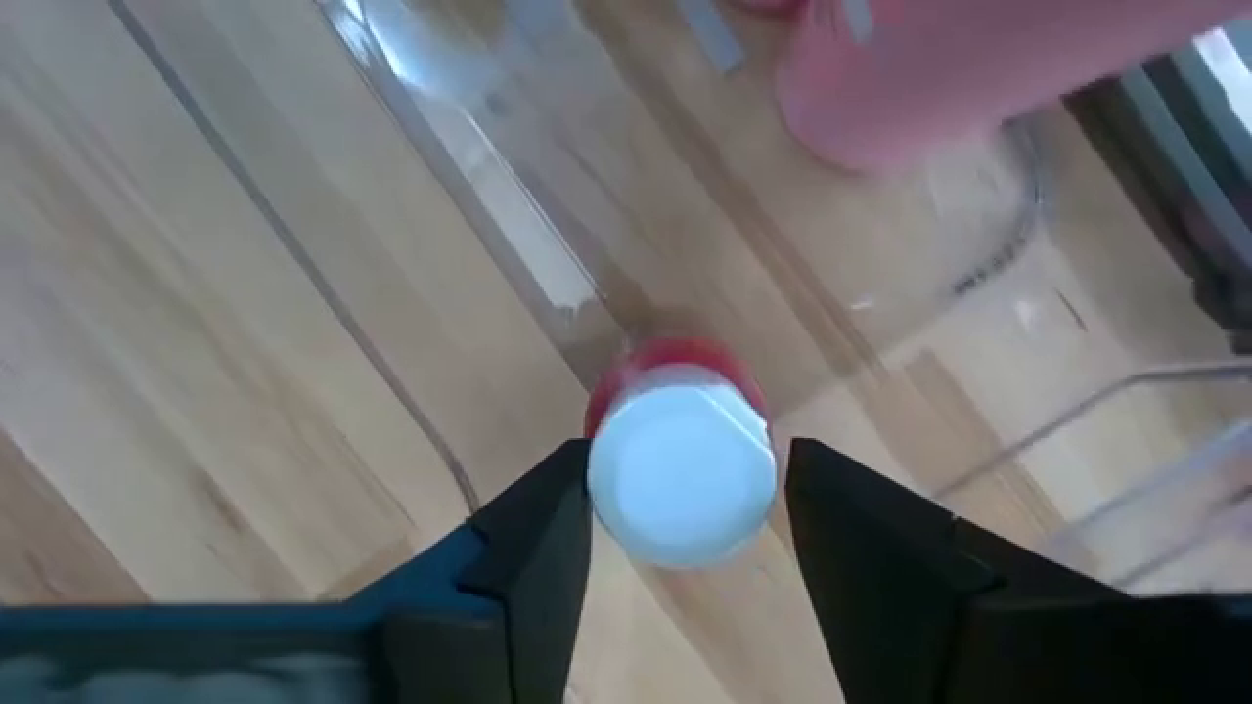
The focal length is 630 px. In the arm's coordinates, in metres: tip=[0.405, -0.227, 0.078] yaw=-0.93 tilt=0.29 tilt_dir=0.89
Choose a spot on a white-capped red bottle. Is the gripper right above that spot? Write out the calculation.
White-capped red bottle: pixel (679, 460)
Where the gripper would land: (696, 462)
Error right in the picture ≈ -0.003 m
Error up in the picture ≈ 0.006 m
Picture right, in the arm's axes = (cos(yaw), sin(yaw)) = (cos(-0.93), sin(-0.93)) = (0.598, -0.802)
Picture up, in the arm's axes = (-sin(yaw), cos(yaw)) = (0.802, 0.598)
Move = error right × picture right + error up × picture up = -0.003 × (0.598, -0.802) + 0.006 × (0.802, 0.598) = (0.003, 0.006) m
New position = tip + move = (0.405, -0.227) + (0.003, 0.006) = (0.408, -0.221) m
Distance to move = √(0.003² + 0.006²) = 0.007 m
Lined up (within 0.02 m)? 0.007 < 0.02, so yes
